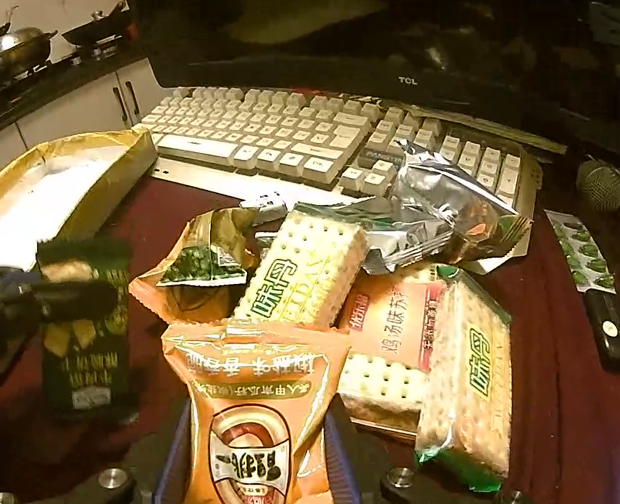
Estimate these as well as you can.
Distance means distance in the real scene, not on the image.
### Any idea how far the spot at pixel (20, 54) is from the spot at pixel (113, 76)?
351 mm

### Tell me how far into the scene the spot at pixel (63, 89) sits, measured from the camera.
912 mm

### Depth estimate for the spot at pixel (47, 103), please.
880 mm

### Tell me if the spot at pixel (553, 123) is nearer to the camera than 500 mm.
yes

